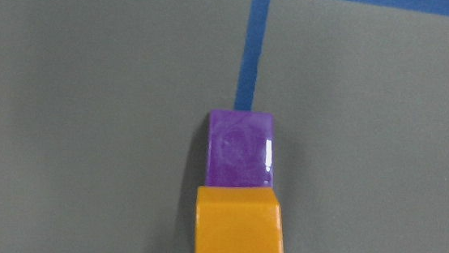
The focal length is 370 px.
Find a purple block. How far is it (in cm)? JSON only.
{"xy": [240, 135], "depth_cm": 18.0}
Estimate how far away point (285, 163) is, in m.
0.204
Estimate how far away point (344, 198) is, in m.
0.202
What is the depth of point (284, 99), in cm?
20.4
